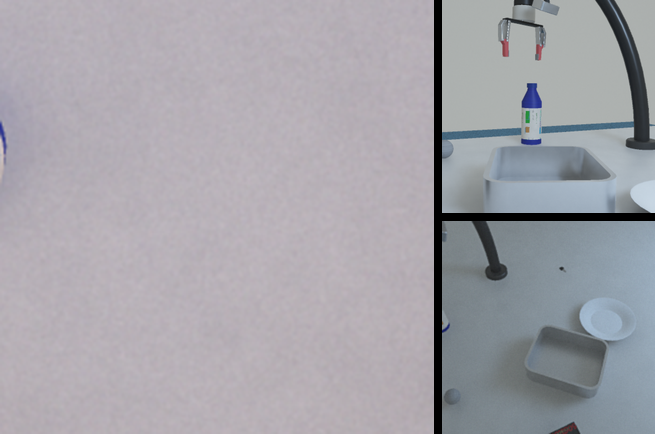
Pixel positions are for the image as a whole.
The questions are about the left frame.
Input: Looking at this photo, what's the depth of the spot at (x=282, y=228)?
Output: I'd say 15.4 in.
Input: How far is the spot at (x=218, y=153) to the spot at (x=381, y=61)?
Output: It comes to 3.0 in.
Input: How far would I have to move to get from the spot at (x=282, y=228) to the spot at (x=190, y=218) in a straight line?
Output: ~1.6 in
Input: Where along the depth axis is the spot at (x=218, y=121), counting from the camera?
Output: Close to 14.5 in.
Input: need distance the spot at (x=329, y=158) to the spot at (x=218, y=121)
Output: Somewhere around 2.0 in.
Input: I want to know how far the spot at (x=329, y=158) is from the camera.
Output: Roughly 15.1 in.
Input: What distance is the spot at (x=395, y=102) from the camera at?
Output: Roughly 14.9 in.
